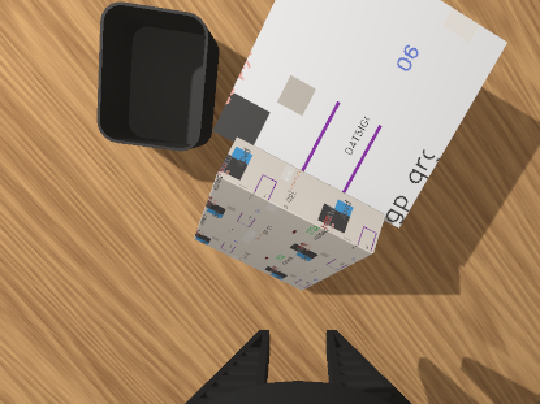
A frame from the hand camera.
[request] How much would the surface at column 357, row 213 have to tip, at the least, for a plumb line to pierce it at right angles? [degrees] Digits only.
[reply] 35
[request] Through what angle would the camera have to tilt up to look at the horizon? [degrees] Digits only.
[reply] 80
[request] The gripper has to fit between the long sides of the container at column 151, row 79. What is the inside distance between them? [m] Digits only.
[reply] 0.052
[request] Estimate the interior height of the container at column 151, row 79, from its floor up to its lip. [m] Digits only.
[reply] 0.049
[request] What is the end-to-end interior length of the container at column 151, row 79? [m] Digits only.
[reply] 0.069
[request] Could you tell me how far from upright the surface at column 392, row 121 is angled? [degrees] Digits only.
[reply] 90
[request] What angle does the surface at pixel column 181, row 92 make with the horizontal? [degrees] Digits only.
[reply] 0
